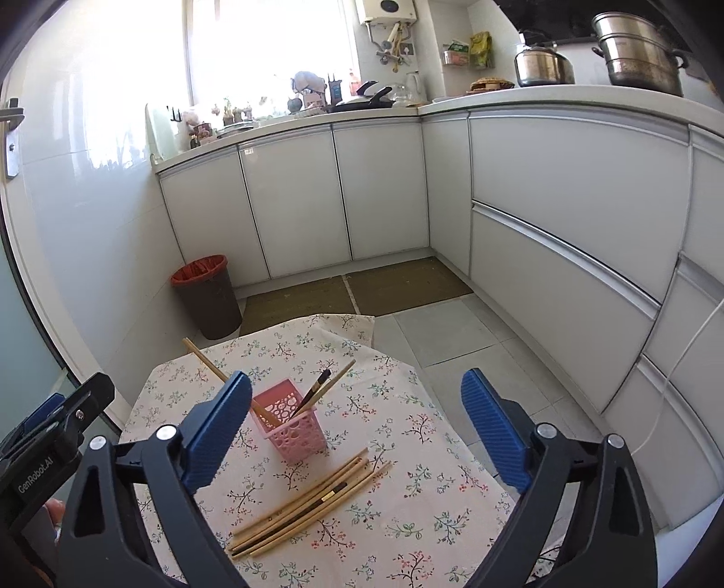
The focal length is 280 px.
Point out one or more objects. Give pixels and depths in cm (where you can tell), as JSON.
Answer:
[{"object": "floral tablecloth", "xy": [407, 497], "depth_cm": 28.4}, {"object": "pink lattice holder", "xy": [289, 424], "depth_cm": 30.3}, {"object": "red liner", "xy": [202, 269]}]

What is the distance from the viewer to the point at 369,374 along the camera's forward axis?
1.586 ft

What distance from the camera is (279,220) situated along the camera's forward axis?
1.142 metres

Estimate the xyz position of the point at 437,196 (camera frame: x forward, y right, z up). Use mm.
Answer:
(1114, 347, 443)

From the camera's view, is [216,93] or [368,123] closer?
[368,123]

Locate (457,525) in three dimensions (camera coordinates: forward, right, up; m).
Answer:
(0.236, 0.120, -0.272)

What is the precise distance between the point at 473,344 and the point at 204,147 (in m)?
1.259

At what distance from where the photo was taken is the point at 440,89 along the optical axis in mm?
1160

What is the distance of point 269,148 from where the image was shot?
3.186 feet

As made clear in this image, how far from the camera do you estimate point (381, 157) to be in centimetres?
108.2

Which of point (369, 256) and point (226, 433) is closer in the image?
point (226, 433)

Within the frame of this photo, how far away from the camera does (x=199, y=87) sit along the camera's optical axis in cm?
116.8

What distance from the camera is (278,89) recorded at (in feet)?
4.249

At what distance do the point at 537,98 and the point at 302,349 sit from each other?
76.7 centimetres

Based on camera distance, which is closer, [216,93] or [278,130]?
[278,130]

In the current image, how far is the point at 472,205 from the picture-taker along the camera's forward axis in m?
0.877

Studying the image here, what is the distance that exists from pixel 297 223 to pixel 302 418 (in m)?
0.993

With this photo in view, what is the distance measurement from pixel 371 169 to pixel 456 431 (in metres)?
1.030
